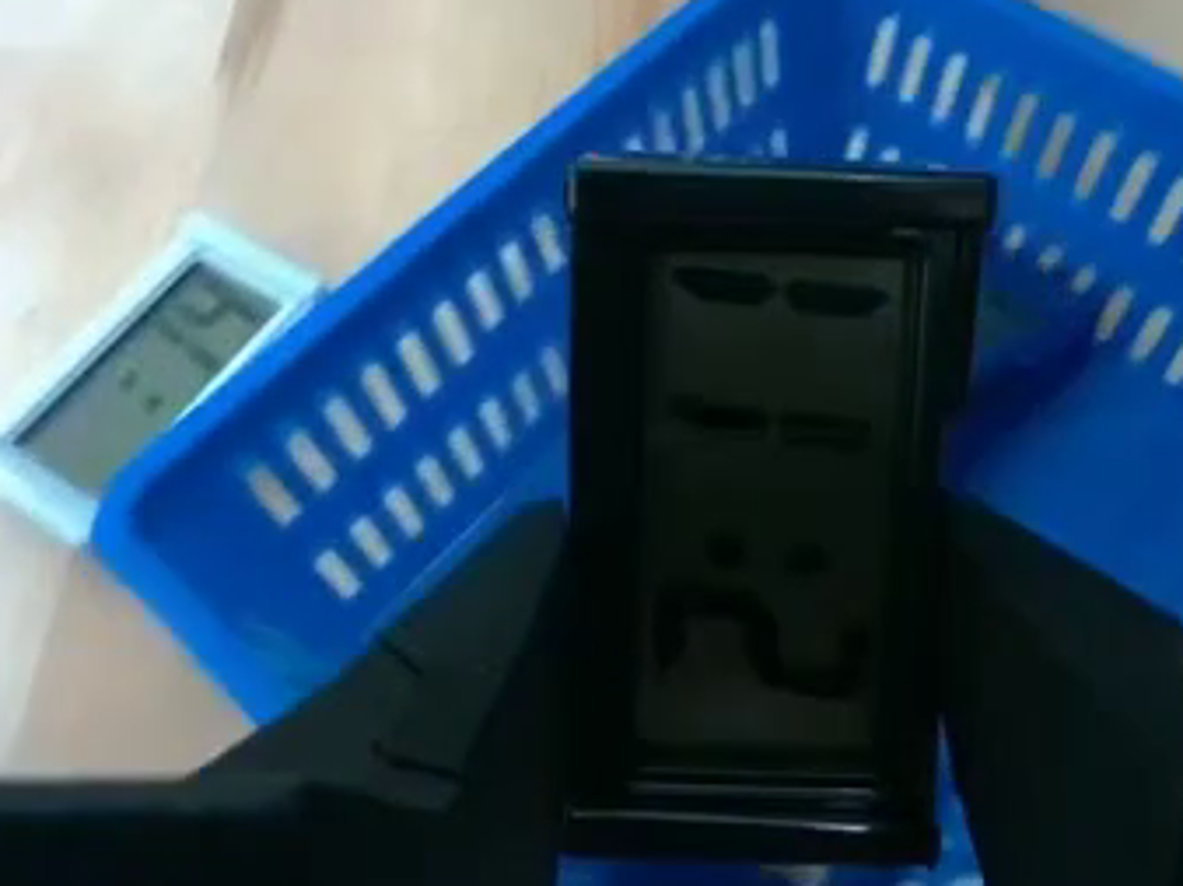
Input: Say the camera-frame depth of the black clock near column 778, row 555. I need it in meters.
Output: 0.090 m
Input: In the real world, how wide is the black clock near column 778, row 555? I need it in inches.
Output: 1.1 in
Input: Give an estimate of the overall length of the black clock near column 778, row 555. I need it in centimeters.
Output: 5.6 cm
